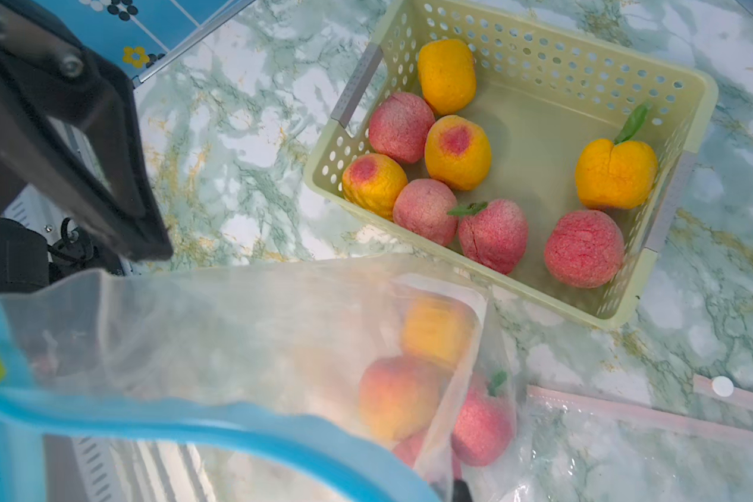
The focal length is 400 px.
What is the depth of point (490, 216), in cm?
34.7
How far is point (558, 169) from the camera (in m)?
0.401
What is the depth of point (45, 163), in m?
0.100
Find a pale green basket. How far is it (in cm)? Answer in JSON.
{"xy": [564, 84], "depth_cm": 38.6}
